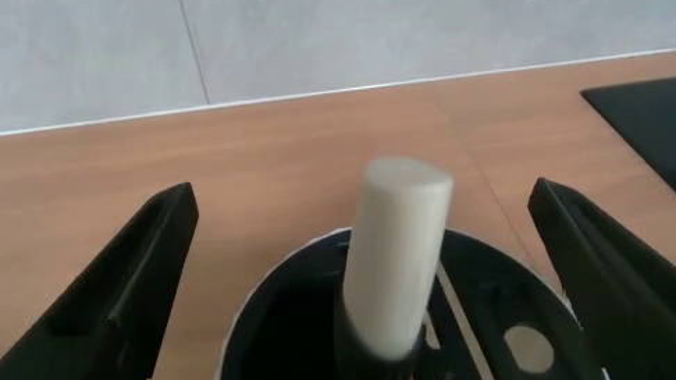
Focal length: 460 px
Input: distance camera the surface at column 248, row 68
(in cm) Just the number.
Output: 63.6
Input: I'm trying to figure out if the surface at column 497, row 183 or the surface at column 558, row 28 is closer to the camera. Which?
Output: surface at column 497, row 183
Input: Could you tell me how far apart the surface at column 490, row 293 and the surface at column 558, row 28 really are? (in cm) Just the number.
Output: 65.6
